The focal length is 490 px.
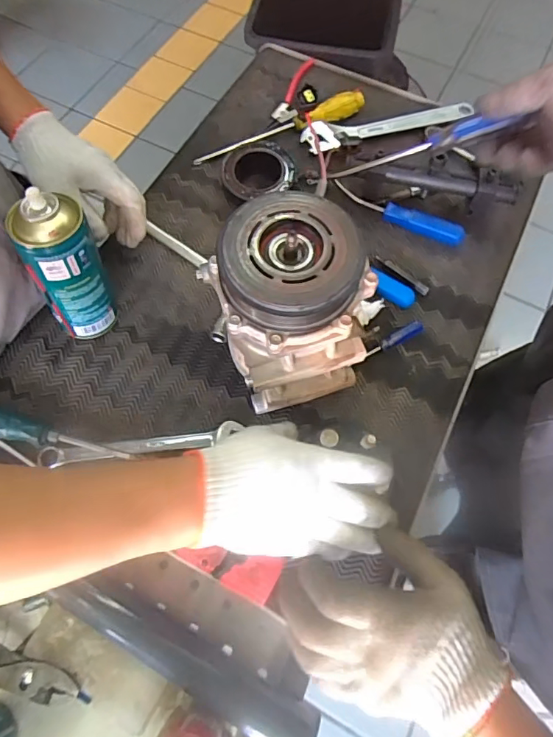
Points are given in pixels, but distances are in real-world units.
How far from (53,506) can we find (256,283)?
0.637 feet

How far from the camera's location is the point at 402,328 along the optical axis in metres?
0.56

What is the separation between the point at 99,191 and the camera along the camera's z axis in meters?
0.49

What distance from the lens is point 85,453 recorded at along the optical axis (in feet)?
1.63

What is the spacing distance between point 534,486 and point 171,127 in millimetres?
1729

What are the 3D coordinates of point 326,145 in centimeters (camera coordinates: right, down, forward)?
(6.8, -30.4, 64.7)

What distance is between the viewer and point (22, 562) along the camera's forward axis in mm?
290

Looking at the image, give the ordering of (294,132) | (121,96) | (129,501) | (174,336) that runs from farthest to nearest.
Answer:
(121,96)
(294,132)
(174,336)
(129,501)

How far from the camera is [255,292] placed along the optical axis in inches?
13.98

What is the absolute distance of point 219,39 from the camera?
189.1 centimetres

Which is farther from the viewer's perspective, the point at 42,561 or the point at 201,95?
the point at 201,95

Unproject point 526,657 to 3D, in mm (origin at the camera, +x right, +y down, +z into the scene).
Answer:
(165, 189, 350)

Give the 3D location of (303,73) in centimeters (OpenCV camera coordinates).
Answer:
(4.0, -44.2, 70.1)

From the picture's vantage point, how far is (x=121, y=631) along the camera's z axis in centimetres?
46.4

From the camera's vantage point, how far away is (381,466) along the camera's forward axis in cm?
42.2

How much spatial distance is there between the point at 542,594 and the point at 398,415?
231mm

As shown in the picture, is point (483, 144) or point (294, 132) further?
point (294, 132)

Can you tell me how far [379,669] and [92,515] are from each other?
22.5cm

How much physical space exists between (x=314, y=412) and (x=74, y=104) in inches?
69.71

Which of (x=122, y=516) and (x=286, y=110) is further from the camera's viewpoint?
(x=286, y=110)

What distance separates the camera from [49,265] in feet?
1.37

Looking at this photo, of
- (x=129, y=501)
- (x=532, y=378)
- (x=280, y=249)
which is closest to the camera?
(x=129, y=501)

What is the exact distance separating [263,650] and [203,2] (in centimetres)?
231.8
